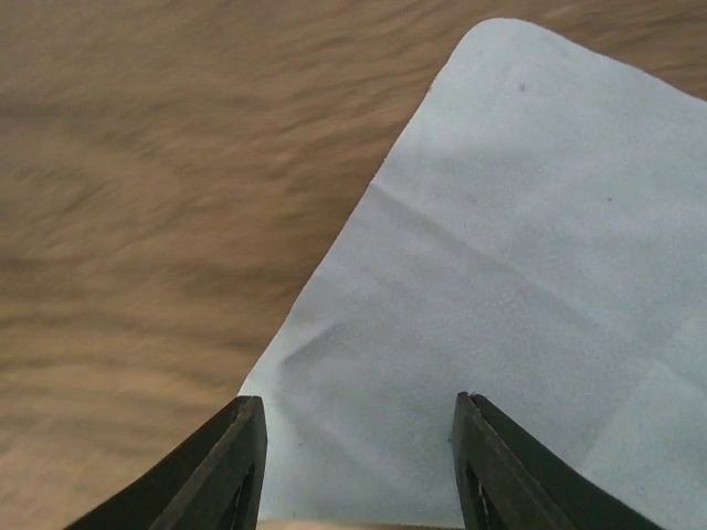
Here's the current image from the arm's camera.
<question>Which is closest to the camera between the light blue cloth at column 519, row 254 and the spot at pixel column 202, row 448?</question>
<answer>the spot at pixel column 202, row 448</answer>
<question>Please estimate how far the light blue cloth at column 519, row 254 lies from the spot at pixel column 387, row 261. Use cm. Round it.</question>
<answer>approx. 3 centimetres</answer>
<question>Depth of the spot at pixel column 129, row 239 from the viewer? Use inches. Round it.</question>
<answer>approx. 5 inches</answer>
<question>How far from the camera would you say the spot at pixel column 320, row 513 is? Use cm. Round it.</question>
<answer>approx. 10 centimetres</answer>
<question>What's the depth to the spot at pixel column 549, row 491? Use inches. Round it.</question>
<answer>approx. 2 inches</answer>
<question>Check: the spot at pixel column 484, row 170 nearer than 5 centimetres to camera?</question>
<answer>no</answer>
